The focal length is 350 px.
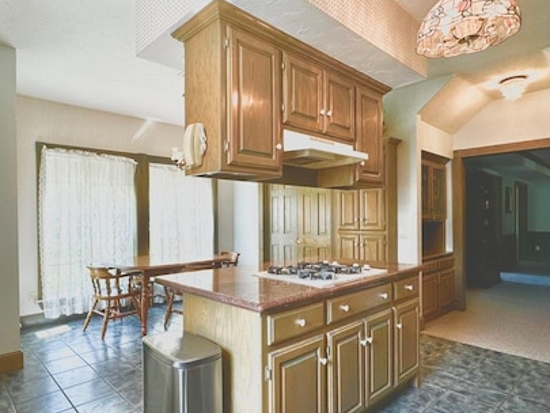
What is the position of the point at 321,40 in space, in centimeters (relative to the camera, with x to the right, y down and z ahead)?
(27, -107, 238)

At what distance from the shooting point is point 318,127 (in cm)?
261

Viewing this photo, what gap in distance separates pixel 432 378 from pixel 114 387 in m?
2.55

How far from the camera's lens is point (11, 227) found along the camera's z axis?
267 centimetres

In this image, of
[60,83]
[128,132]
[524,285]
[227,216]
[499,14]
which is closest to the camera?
[499,14]

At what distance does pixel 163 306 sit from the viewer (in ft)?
16.6

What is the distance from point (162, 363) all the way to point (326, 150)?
1679mm

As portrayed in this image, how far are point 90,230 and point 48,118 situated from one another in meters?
1.50

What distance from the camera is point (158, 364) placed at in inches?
60.4

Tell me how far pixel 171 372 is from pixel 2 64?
9.79 feet

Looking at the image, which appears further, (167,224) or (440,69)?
(167,224)

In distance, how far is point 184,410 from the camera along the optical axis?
1.44 m

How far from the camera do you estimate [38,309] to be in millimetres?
3838

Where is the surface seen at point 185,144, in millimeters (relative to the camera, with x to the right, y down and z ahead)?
(-585, -386, 2145)

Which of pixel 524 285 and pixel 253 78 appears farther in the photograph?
pixel 524 285

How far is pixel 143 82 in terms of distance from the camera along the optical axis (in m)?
3.74

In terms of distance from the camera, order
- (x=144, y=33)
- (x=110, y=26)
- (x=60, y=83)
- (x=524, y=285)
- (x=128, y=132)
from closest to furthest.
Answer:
(x=144, y=33)
(x=110, y=26)
(x=60, y=83)
(x=128, y=132)
(x=524, y=285)

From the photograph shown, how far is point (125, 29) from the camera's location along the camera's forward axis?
2.70 m

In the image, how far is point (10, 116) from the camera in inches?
106

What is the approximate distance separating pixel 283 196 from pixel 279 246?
78 centimetres

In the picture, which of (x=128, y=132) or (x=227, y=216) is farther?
(x=227, y=216)

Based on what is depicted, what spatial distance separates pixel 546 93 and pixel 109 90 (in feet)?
16.7

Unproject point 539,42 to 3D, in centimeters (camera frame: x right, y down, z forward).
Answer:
(223, -141, 349)
